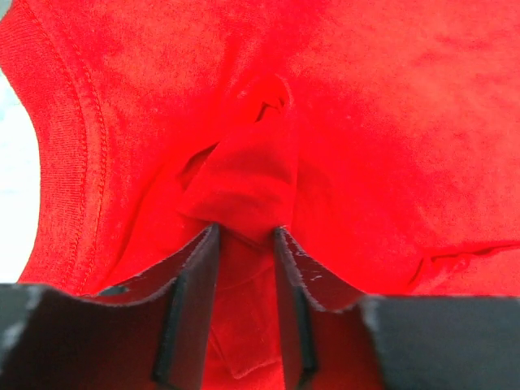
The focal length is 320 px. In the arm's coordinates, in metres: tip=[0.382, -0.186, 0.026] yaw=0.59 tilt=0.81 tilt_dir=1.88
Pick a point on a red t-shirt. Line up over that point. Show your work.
Red t-shirt: at (244, 174)
Where the gripper would land: (246, 234)
Gap right in the image: about -0.002 m
Gap up in the image: about 0.028 m
Image right, in the arm's axes = (cos(yaw), sin(yaw)) = (cos(0.59), sin(0.59)) = (0.831, 0.556)
Image up, in the arm's axes = (-sin(yaw), cos(yaw)) = (-0.556, 0.831)
Move = gap right * image right + gap up * image up = -0.002 * (0.831, 0.556) + 0.028 * (-0.556, 0.831) = (-0.017, 0.022) m
Target = tip + move = (0.382, -0.186) + (-0.017, 0.022) = (0.365, -0.164) m
Length of the move = sqrt((-0.017)^2 + 0.022^2) = 0.028 m
Already lined up (within 0.02 m)? 0.028 >= 0.02, so no
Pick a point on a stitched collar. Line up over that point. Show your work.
Stitched collar: at (85, 122)
Where the gripper would land: (246, 234)
Gap right in the image: about -0.069 m
Gap up in the image: about 0.050 m
Image right, in the arm's axes = (cos(yaw), sin(yaw)) = (cos(0.59), sin(0.59)) = (0.831, 0.556)
Image up, in the arm's axes = (-sin(yaw), cos(yaw)) = (-0.556, 0.831)
Move = gap right * image right + gap up * image up = -0.069 * (0.831, 0.556) + 0.050 * (-0.556, 0.831) = (-0.085, 0.003) m
Target = tip + move = (0.382, -0.186) + (-0.085, 0.003) = (0.297, -0.183) m
Length of the move = sqrt((-0.085)^2 + 0.003^2) = 0.085 m
Already lined up (within 0.02 m)? 0.085 >= 0.02, so no
